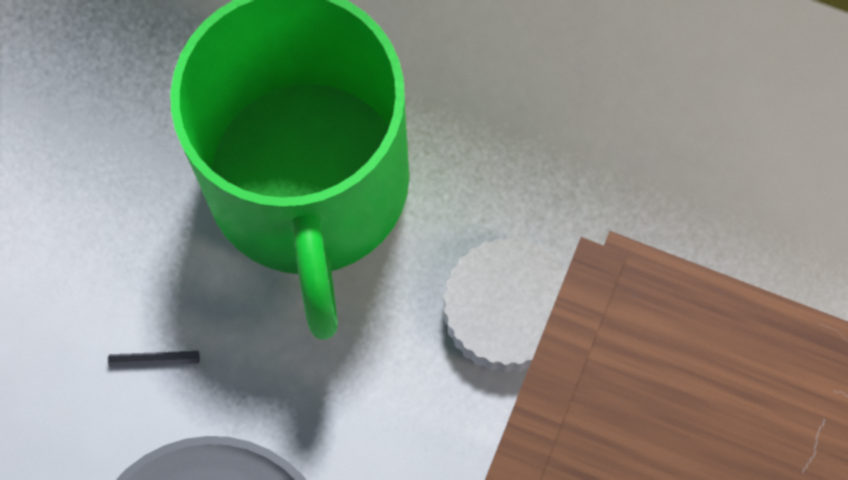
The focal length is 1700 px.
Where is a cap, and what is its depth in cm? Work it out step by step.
Location: (501, 302)
Edges: (473, 360), (521, 240)
Span in the image = √((521 - 473)² + (360 - 240)²) = 129 px
True span ≈ 4.9 cm
Distance = focal length × true span / span in the image = 1700 × 4.9 / 129 = 64.6 cm
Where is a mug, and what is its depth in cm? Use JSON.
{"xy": [296, 136], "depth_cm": 67.0}
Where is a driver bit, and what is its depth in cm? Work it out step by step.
Location: (153, 358)
Edges: (107, 360), (199, 356)
Span in the image = √((199 - 107)² + (360 - 356)²) = 92 px
True span ≈ 3.5 cm
Distance = focal length × true span / span in the image = 1700 × 3.5 / 92 = 64.7 cm
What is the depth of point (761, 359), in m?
0.336
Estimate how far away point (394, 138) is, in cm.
57.9
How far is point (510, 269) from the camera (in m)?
0.642
